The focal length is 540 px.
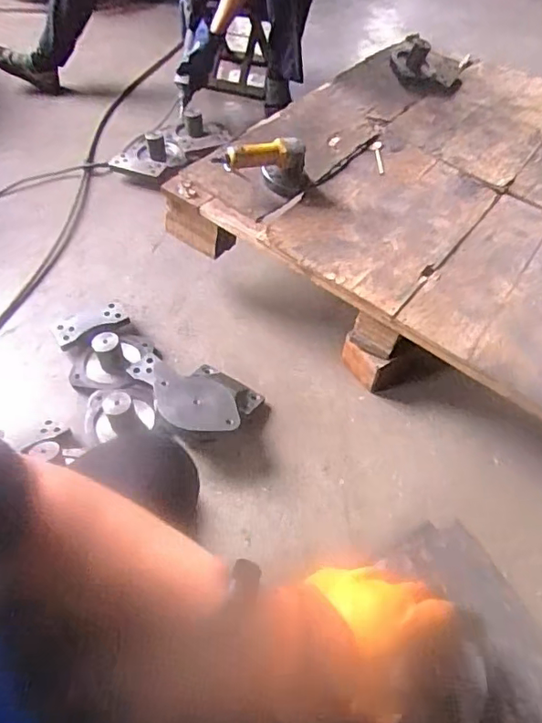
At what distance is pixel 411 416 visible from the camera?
103.2cm

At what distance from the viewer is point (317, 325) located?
1.181 meters

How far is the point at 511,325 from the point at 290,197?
513 mm

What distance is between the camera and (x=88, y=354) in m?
1.068

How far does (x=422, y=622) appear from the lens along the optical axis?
387 millimetres

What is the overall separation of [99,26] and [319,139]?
1.511 m

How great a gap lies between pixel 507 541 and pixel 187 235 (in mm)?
833

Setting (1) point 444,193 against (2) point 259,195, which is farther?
(1) point 444,193

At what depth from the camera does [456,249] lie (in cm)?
111.4

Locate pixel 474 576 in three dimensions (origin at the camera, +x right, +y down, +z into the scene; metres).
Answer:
(0.215, 0.226, 0.572)

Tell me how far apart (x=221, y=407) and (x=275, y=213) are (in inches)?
16.86

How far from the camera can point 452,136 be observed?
1.415 meters

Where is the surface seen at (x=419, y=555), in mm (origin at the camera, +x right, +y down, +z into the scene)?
(158, 207, 579)

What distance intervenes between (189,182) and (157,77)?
119.1cm

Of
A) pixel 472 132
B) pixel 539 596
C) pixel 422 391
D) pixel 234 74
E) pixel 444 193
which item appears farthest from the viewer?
pixel 234 74

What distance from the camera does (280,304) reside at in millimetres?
1214

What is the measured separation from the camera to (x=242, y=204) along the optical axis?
1106 mm

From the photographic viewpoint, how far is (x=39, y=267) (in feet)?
4.232

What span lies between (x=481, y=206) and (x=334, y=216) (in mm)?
372

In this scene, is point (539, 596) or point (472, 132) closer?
point (539, 596)

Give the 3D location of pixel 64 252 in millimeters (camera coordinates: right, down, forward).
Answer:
(-527, -278, 1386)

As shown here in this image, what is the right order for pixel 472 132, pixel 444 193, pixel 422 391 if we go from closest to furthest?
pixel 422 391, pixel 444 193, pixel 472 132
